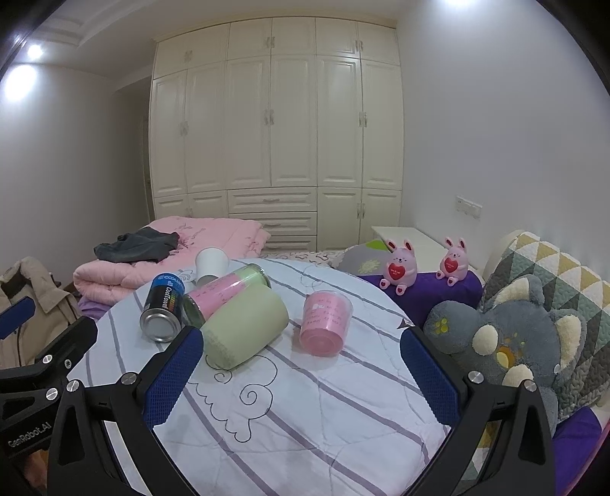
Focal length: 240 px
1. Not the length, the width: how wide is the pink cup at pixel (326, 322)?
58 mm.
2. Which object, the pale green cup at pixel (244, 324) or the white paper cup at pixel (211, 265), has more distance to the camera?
The white paper cup.
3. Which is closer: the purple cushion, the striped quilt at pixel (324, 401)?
The striped quilt.
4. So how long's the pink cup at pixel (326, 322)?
88 mm.
